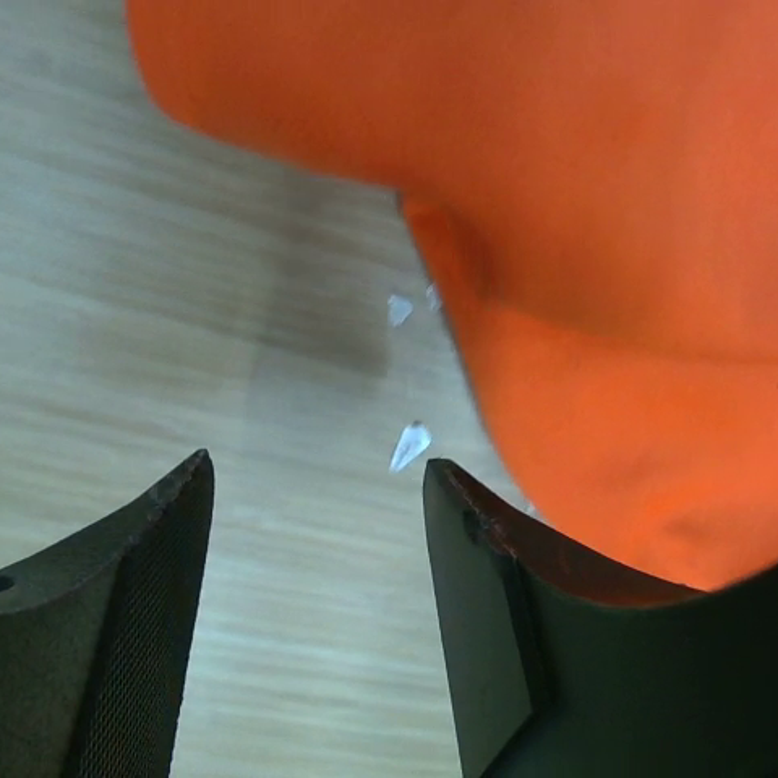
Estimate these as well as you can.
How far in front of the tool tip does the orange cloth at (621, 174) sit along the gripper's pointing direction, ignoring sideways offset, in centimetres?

5.6

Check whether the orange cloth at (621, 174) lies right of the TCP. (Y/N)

Y

